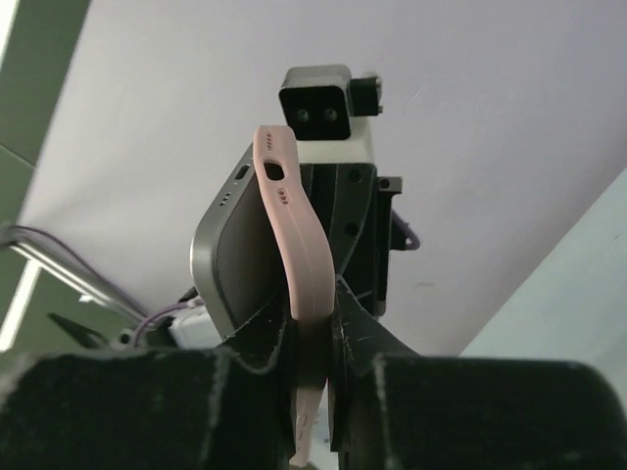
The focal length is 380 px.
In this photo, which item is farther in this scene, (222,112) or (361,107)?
(222,112)

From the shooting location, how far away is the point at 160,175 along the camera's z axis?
0.747 m

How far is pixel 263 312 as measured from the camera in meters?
0.101

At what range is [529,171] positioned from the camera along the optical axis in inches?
25.78

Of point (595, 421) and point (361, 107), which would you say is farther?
point (361, 107)

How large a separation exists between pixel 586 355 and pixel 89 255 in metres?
0.891

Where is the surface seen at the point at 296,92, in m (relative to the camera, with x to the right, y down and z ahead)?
(-0.013, -0.086, 0.227)

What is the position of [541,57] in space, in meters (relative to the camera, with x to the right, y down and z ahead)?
(0.360, -0.291, 0.611)

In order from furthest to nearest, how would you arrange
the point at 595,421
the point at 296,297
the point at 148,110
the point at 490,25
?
the point at 148,110
the point at 490,25
the point at 296,297
the point at 595,421

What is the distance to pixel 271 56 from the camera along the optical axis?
0.656m

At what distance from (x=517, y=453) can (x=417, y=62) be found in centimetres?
69.9

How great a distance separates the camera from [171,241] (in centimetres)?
78.2

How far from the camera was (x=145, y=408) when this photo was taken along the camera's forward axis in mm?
32

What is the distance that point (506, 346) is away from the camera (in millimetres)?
563

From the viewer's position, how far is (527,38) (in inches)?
23.91

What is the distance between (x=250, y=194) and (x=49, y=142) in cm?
83.9

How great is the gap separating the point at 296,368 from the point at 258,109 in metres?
0.639
